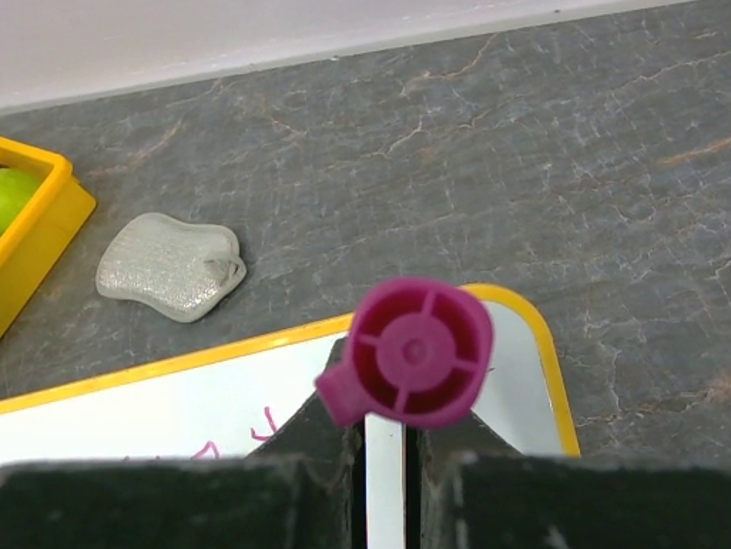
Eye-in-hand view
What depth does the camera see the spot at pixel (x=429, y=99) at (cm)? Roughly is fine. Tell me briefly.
The spot at pixel (x=429, y=99) is at a depth of 51 centimeters.
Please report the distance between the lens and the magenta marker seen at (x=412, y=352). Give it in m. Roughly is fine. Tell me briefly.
Looking through the camera, the magenta marker seen at (x=412, y=352) is about 0.07 meters away.
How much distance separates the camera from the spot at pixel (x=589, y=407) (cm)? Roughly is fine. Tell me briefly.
Along the camera's viewing axis, the spot at pixel (x=589, y=407) is 34 centimeters out.
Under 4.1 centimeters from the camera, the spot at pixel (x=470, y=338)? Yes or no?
no
